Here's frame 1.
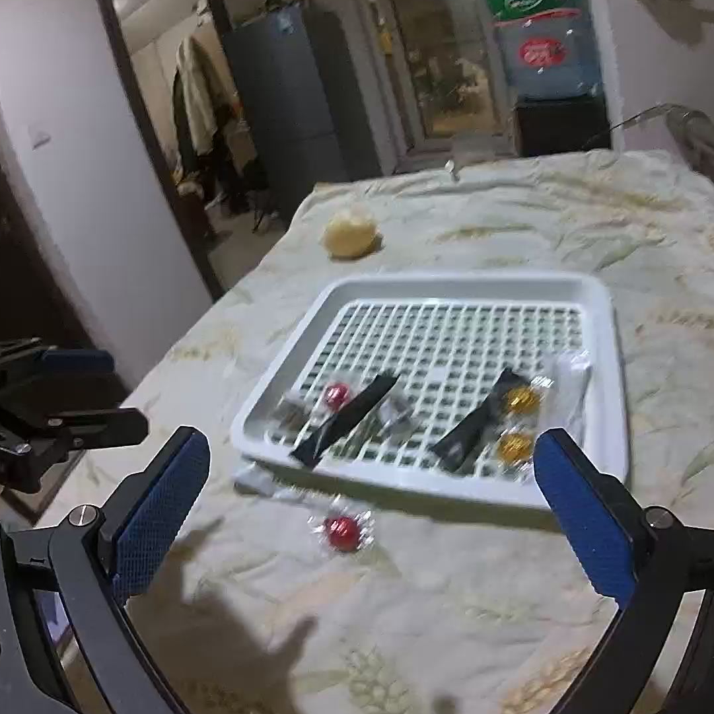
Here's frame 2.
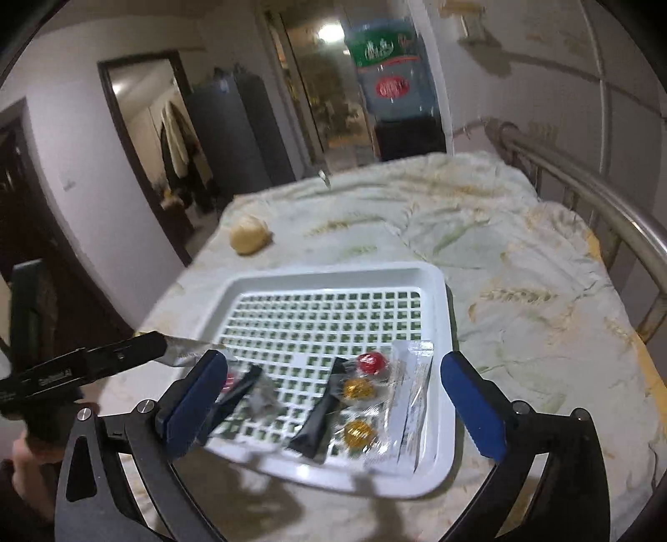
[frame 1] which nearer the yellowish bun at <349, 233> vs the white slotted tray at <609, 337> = the white slotted tray
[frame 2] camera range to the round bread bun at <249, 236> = 48 cm
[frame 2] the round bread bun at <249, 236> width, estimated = 9 cm
